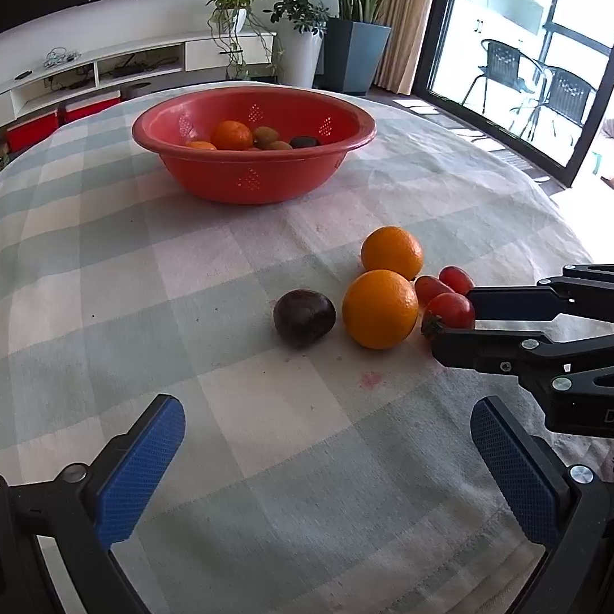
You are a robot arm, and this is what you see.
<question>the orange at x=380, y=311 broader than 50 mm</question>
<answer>nope</answer>
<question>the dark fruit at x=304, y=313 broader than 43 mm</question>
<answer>nope</answer>
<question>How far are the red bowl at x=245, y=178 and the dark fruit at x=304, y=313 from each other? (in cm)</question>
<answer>10.5 cm</answer>
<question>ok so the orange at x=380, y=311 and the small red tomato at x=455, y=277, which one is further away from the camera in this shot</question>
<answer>The small red tomato, it's more distant.</answer>
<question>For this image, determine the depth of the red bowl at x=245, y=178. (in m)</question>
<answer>Around 0.211 m.</answer>
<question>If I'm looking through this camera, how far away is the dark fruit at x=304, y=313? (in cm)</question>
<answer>Around 16.5 cm.</answer>
